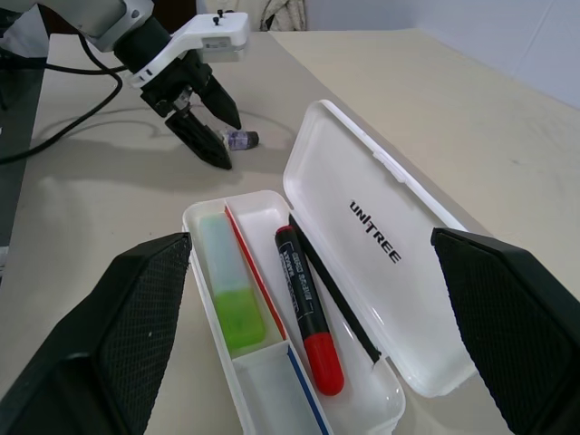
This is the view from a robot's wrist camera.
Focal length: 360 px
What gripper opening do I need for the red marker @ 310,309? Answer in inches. approx. 0.7 inches
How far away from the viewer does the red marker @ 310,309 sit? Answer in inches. approx. 9.3 inches
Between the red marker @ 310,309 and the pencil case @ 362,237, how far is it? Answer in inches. approx. 2.4 inches
